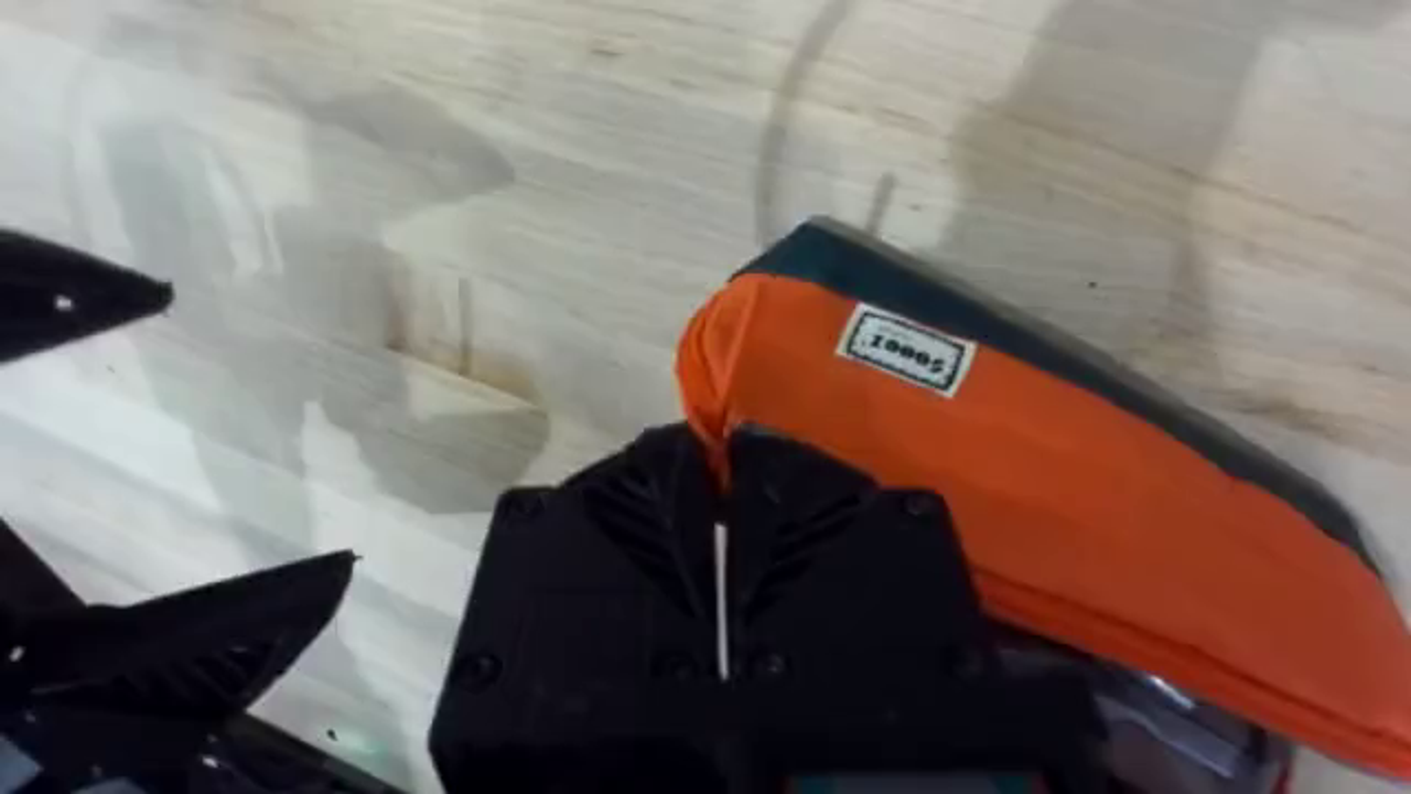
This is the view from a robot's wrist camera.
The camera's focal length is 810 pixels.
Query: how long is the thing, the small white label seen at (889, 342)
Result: 4 centimeters
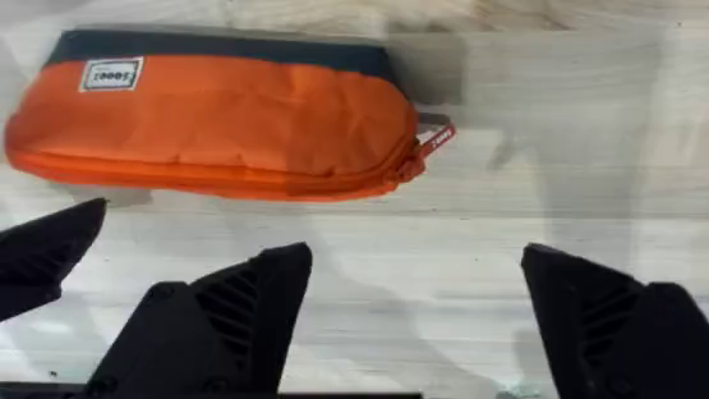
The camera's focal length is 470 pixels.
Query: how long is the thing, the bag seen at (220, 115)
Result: 25 centimeters
